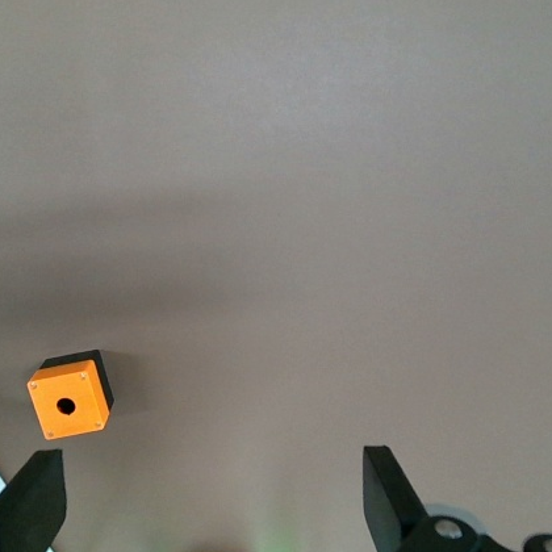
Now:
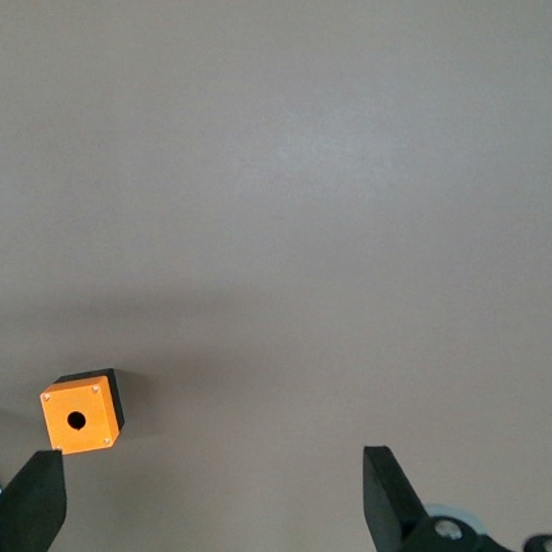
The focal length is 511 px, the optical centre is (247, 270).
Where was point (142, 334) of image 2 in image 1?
[127, 314]
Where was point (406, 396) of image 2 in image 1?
[391, 365]
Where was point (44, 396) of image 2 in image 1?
[30, 384]
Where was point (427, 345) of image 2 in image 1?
[412, 315]
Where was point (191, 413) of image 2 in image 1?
[179, 388]
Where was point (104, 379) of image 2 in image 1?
[91, 363]
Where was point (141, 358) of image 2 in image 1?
[127, 338]
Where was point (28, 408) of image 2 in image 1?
[14, 390]
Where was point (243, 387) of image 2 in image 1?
[231, 362]
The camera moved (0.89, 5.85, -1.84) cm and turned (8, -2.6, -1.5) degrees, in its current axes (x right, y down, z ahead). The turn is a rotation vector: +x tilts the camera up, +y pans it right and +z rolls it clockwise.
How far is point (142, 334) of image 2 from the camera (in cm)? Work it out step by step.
In image 1: (127, 314)
Lens distortion: small
Without the rotation = (127, 314) rotated by (-8, 2.6, 1.5) degrees = (147, 384)
Parallax in y = 384 − 334 = 50 px
Pixels from centre = 384 − 270 = 114 px
Depth = (focal length × move down − pixels from centre × move ahead) ÷ parallax = (511 × 5.85 − 114 × (-1.84)) ÷ 50 = (2989.35 − (-209.76)) ÷ 50 = 3199.11 ÷ 50 = 64.0 cm
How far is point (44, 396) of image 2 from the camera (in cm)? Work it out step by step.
In image 1: (30, 384)
Lens distortion: small
Without the rotation = (30, 384) rotated by (-8, 2.6, 1.5) degrees = (45, 453)
Parallax in y = 453 − 396 = 57 px
Pixels from centre = 453 − 270 = 183 px
Depth = (focal length × move down − pixels from centre × move ahead) ÷ parallax = (511 × 5.85 − 183 × (-1.84)) ÷ 57 = (2989.35 − (-336.72)) ÷ 57 = 3326.07 ÷ 57 = 58.4 cm
